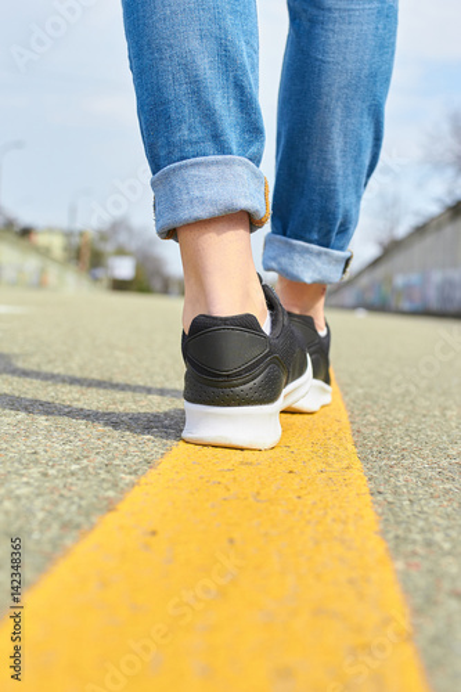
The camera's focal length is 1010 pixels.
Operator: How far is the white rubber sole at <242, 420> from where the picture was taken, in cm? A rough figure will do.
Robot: Roughly 95 centimetres from the viewpoint.
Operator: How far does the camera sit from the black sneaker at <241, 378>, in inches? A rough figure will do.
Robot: That's 38 inches.
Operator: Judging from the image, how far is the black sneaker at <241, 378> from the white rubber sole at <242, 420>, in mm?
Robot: approx 39 millimetres
